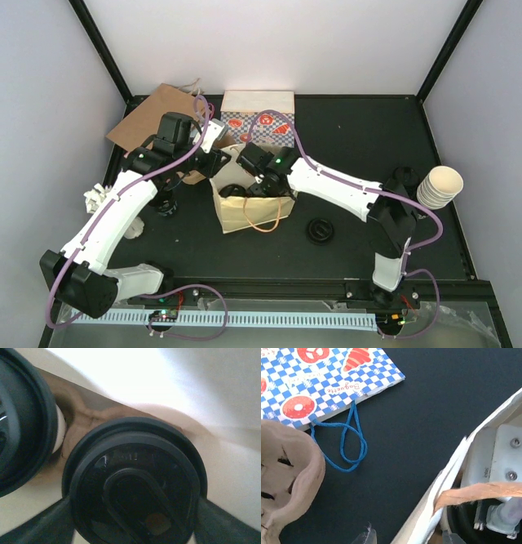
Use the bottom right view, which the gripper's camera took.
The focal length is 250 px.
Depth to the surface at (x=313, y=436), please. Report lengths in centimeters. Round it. 36 centimeters.
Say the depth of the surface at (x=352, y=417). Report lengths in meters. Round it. 0.39 meters.
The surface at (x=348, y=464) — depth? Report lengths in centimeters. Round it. 36 centimeters.
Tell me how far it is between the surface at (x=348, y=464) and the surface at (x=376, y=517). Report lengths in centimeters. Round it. 8 centimeters.
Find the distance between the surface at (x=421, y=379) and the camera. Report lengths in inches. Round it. 17 inches.
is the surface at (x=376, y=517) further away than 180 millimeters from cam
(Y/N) Y.
